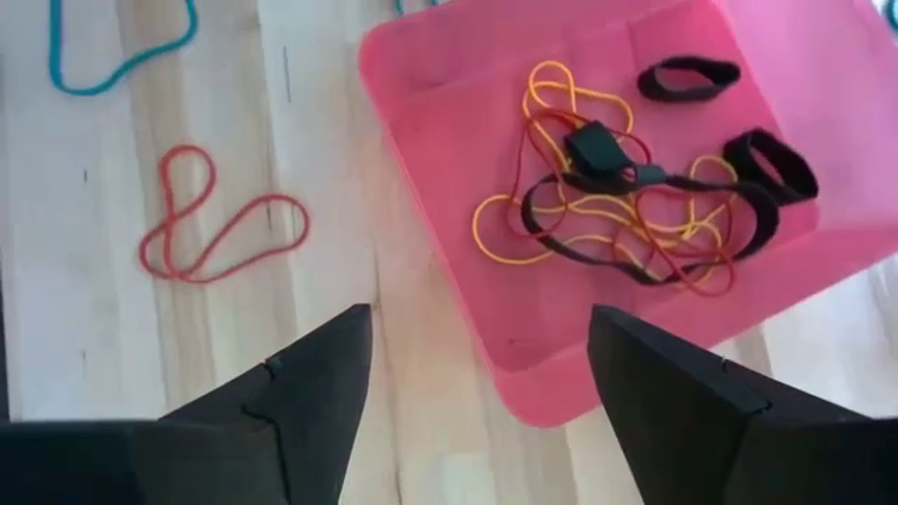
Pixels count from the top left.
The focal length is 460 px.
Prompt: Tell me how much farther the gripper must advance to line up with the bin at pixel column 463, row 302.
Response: 14.1 centimetres

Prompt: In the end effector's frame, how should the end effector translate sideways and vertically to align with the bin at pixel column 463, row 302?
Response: left by 0.2 centimetres, down by 6.3 centimetres

